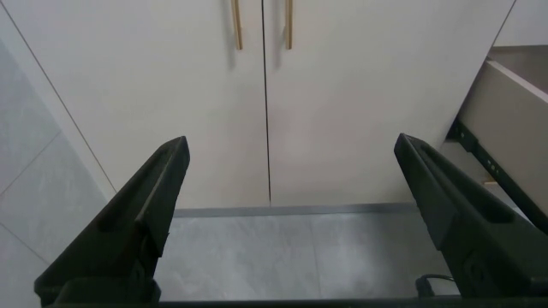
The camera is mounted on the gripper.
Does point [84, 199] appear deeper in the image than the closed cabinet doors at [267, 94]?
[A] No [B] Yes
B
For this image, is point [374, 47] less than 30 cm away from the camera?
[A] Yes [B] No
B
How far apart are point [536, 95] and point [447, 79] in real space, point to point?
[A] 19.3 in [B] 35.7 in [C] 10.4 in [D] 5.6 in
D
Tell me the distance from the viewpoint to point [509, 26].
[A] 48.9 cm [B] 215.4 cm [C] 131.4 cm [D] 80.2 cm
A
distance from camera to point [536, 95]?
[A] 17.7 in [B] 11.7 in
A
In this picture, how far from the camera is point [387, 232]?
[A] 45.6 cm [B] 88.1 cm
B
